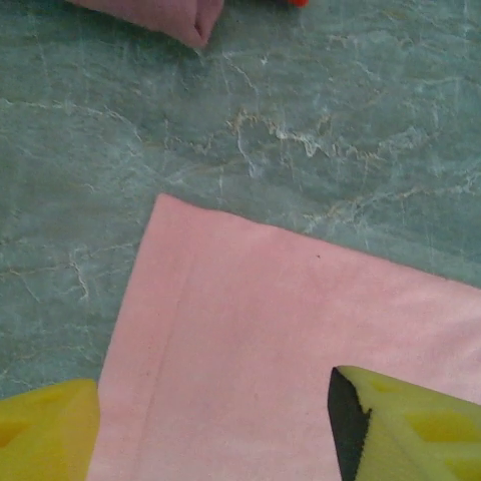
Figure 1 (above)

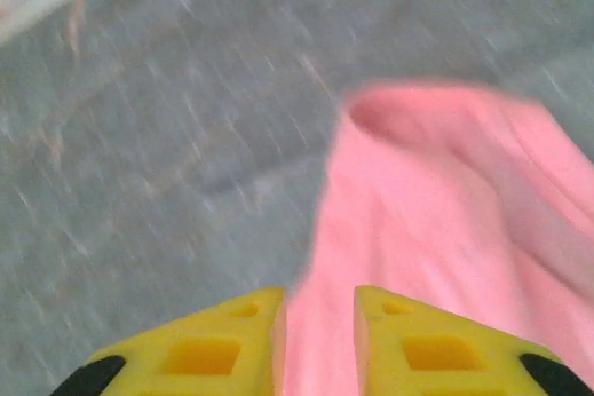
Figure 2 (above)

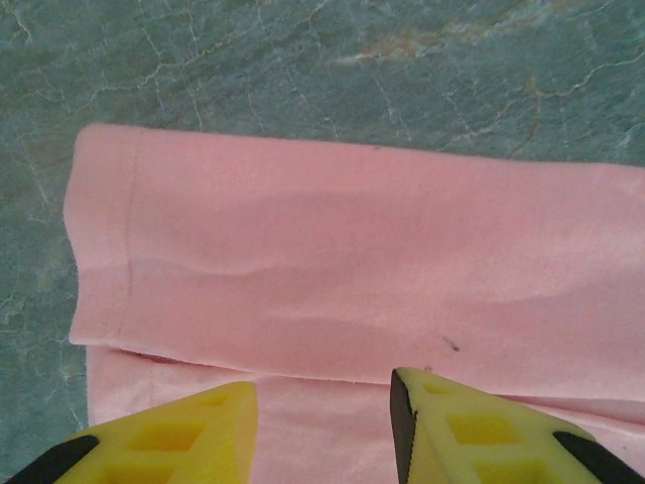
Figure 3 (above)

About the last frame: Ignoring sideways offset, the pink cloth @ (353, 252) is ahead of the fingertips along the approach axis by 64 mm.
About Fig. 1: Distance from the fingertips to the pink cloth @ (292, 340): 78 mm.
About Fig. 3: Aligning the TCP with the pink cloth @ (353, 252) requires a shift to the right.
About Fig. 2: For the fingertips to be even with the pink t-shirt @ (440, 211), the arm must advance 85 mm.
